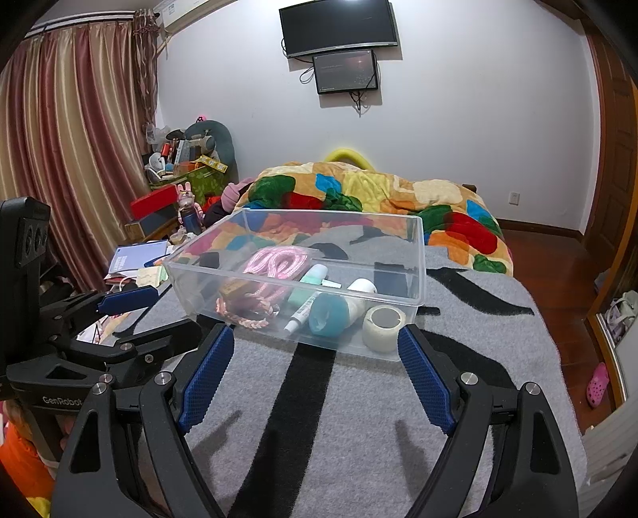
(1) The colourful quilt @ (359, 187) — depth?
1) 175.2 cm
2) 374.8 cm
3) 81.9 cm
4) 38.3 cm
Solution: 3) 81.9 cm
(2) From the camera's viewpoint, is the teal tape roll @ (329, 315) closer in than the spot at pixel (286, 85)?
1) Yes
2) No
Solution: 1) Yes
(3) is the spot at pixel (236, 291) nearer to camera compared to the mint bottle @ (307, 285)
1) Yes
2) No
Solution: 2) No
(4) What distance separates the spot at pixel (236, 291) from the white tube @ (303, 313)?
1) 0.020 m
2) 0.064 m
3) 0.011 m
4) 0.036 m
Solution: 2) 0.064 m
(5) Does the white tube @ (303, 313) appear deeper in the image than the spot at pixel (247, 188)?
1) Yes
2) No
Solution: 2) No
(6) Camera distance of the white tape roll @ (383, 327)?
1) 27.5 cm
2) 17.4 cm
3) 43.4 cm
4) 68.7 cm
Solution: 2) 17.4 cm
